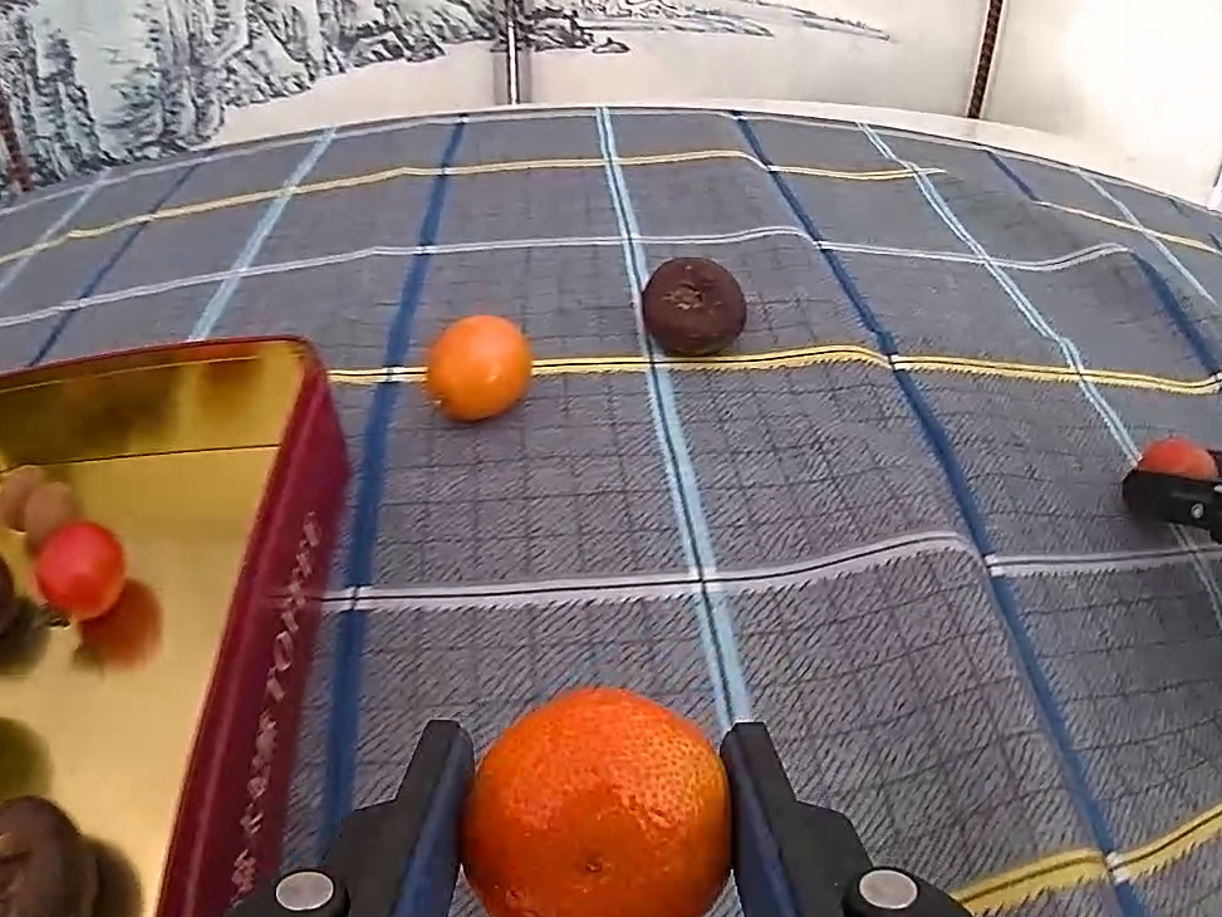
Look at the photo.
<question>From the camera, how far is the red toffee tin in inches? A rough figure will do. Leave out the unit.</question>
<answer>6</answer>
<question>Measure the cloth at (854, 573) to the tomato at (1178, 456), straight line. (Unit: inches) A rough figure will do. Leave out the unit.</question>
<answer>6</answer>
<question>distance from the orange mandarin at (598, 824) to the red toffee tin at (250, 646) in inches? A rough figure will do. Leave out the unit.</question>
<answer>4</answer>
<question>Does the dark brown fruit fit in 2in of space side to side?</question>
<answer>yes</answer>
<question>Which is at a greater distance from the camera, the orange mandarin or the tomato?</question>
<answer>tomato</answer>
